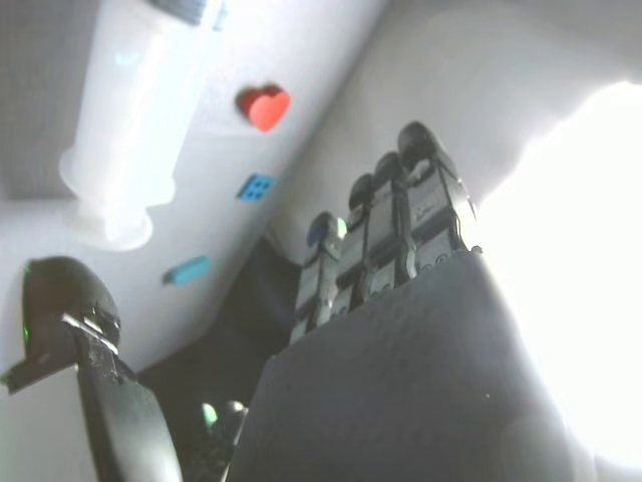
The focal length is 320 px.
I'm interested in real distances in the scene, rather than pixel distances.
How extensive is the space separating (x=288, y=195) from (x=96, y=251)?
0.303 metres

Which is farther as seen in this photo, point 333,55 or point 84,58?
point 333,55

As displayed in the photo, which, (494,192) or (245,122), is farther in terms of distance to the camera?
(494,192)

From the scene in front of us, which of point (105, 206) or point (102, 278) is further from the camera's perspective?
point (102, 278)

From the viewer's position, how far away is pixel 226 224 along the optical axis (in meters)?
0.507

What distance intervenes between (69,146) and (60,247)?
12.0cm

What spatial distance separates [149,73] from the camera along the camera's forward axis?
209 millimetres

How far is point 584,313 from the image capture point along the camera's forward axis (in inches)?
19.54

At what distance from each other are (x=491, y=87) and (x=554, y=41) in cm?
8.4

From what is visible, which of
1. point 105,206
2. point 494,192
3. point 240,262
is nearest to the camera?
point 105,206

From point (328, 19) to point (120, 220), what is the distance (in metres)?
0.299

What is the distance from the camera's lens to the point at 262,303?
0.706m

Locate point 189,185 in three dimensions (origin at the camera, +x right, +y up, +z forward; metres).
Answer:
(-0.179, 0.077, 0.387)

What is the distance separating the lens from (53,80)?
0.721ft

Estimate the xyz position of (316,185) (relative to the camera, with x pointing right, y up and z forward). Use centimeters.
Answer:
(-4.0, 11.3, 56.8)

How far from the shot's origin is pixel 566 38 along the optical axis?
1.280ft

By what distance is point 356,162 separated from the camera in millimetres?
530

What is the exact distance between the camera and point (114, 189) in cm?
25.9

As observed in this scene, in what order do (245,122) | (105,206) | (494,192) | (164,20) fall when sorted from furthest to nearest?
1. (494,192)
2. (245,122)
3. (105,206)
4. (164,20)

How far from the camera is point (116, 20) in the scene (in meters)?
0.188

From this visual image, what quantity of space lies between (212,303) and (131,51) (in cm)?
55.9

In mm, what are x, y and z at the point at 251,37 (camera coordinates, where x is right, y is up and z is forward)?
(-83, 198, 303)

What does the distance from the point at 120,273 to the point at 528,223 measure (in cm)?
57.3
